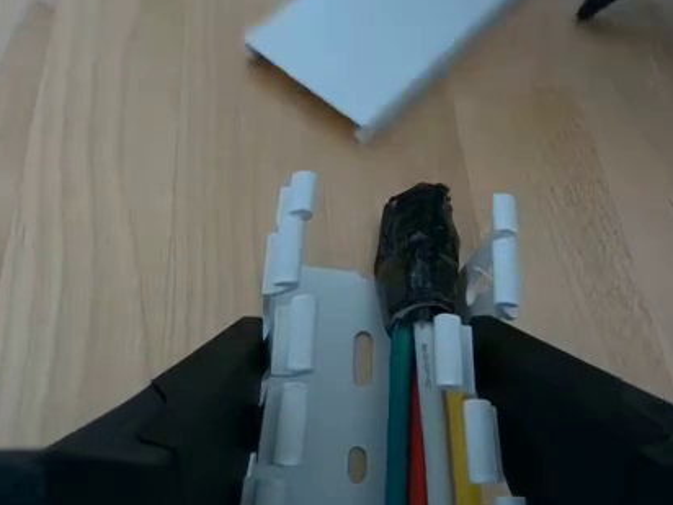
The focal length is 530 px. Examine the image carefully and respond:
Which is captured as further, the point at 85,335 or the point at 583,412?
the point at 85,335

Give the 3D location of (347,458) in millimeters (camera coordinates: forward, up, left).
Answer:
(116, -45, -2)

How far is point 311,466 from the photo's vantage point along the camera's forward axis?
0.11 m

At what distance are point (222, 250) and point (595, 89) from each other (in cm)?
12.8

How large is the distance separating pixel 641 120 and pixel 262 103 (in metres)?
0.12

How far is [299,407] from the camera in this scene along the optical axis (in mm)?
98

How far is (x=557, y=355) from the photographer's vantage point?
0.281 feet

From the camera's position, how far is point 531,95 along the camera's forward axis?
0.17 meters

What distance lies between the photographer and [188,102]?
15.4cm

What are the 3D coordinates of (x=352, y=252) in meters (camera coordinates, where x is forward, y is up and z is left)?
(0.139, 0.000, -0.004)

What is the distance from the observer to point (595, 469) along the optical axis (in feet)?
0.22

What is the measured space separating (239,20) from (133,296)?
9.6 cm

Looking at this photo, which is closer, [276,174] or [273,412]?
[273,412]

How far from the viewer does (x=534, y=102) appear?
16.5 centimetres

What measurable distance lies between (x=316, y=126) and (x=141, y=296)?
68 millimetres

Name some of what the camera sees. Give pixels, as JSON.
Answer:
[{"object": "cables", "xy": [418, 437]}]

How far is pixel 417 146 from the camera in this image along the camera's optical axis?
0.506 feet

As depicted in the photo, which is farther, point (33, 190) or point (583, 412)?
point (33, 190)
